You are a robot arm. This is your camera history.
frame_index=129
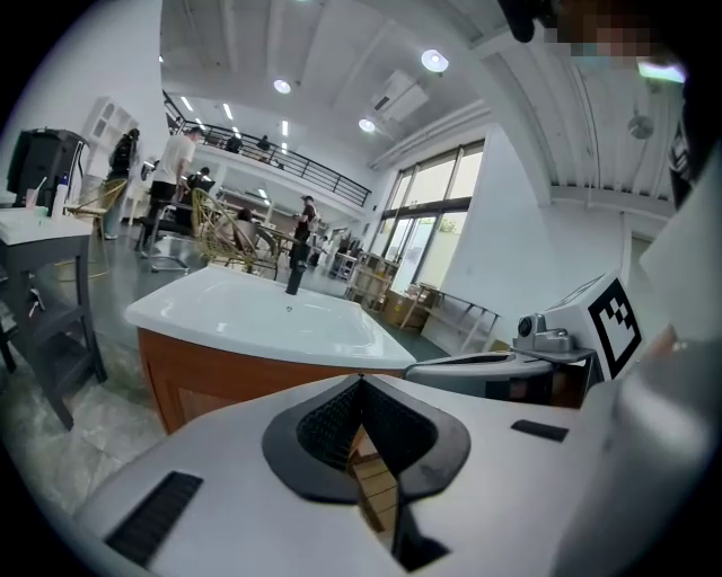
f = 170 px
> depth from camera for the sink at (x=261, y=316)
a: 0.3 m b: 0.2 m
a
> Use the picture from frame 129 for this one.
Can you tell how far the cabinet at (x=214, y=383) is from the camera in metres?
0.2 m.
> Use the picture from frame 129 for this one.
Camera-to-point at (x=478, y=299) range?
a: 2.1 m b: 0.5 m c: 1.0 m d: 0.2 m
a
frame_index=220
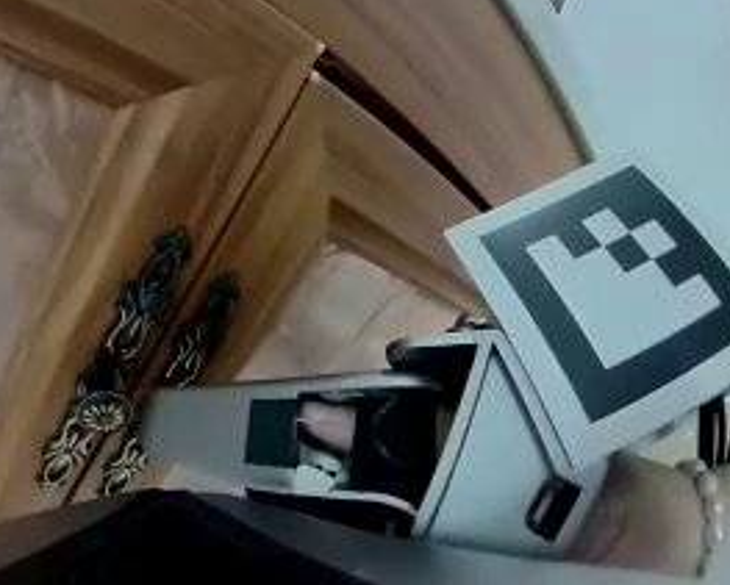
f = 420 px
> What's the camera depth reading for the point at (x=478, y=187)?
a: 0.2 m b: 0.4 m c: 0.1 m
a
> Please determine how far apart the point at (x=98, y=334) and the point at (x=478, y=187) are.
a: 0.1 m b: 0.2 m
b
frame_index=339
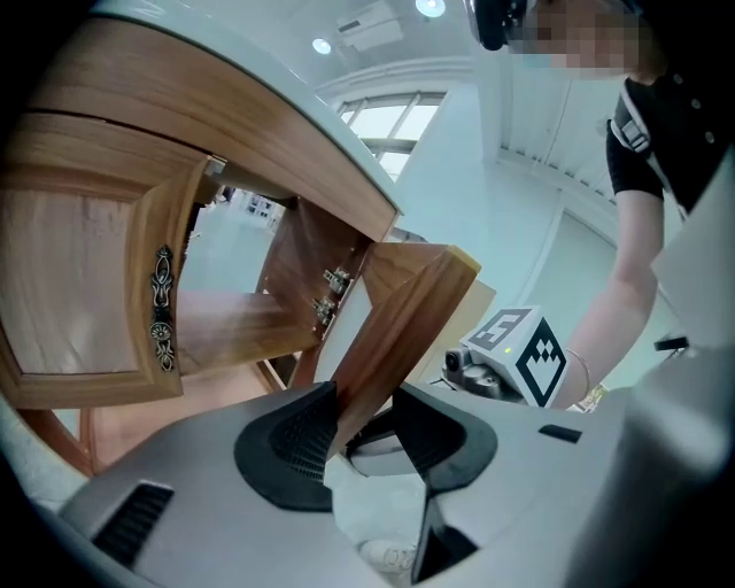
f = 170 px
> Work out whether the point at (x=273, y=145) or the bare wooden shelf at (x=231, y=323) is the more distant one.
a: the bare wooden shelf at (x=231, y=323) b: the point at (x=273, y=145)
a
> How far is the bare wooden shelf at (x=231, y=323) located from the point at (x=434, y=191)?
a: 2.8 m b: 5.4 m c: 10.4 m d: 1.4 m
a
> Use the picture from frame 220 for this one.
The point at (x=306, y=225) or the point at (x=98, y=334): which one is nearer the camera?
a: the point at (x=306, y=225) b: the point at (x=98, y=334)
b
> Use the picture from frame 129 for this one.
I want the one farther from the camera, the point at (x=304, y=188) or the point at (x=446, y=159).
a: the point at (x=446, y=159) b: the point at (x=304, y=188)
b
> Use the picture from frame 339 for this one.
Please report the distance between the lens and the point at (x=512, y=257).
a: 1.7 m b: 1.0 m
a
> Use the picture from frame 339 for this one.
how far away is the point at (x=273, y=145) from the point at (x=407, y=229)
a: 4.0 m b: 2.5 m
b
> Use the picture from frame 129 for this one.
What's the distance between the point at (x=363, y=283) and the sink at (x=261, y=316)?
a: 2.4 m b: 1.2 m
a
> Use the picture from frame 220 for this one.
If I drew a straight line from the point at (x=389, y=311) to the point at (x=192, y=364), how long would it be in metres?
0.1 m.
